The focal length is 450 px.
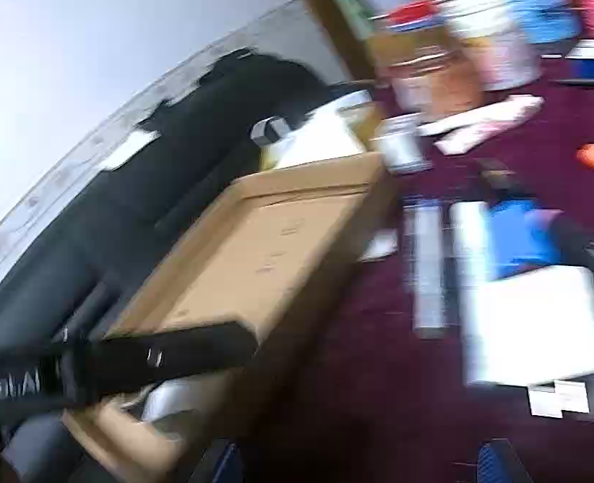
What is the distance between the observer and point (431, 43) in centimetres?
39.8

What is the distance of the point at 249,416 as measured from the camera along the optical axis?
24.3cm

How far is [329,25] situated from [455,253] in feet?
5.449

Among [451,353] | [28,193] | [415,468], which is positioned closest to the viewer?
[415,468]

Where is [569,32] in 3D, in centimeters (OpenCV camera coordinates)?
(33.2, -29.3, 45.4)

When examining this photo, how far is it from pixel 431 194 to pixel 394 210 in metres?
0.034

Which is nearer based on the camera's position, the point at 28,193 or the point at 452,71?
the point at 452,71

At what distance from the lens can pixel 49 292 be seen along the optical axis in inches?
42.19

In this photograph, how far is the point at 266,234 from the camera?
1.371 ft

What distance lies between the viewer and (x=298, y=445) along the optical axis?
0.220 meters

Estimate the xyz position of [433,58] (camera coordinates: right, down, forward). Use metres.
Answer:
(0.127, -0.188, 0.404)

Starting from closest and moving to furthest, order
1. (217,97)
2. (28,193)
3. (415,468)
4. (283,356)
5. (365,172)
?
(415,468) < (283,356) < (365,172) < (28,193) < (217,97)

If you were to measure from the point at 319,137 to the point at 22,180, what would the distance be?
1.218 m

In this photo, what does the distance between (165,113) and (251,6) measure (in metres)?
0.662

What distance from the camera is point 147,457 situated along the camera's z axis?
0.264 metres

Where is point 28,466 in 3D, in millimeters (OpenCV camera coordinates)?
(-724, 526, 892)

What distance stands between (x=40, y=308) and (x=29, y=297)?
0.044 m

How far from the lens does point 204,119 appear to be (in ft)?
4.506

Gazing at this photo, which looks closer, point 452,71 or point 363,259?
point 363,259

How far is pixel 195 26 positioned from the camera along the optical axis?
1.560m

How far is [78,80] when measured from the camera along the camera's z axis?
132.8 centimetres

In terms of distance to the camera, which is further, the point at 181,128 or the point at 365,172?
the point at 181,128

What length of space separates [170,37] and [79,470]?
1.457m
